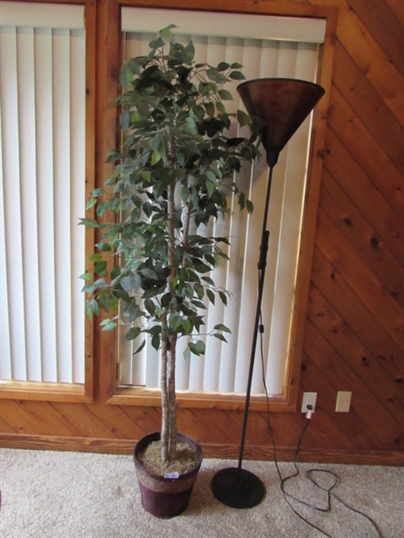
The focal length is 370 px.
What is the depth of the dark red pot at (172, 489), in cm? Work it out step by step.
Endpoints: (158, 432), (158, 518)
Actual size: about 34.2 cm
Apparent size = 518 - 432 = 86 px
Depth = focal length * actual size / apparent size = 370 * 34.2 / 86 = 147.1 cm
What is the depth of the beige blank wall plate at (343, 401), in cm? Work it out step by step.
Endpoints: (344, 391), (342, 413)
Actual size: about 10.8 cm
Apparent size = sqrt((344 - 342)^2 + (413 - 391)^2) = 22 px
Depth = focal length * actual size / apparent size = 370 * 10.8 / 22 = 181.6 cm
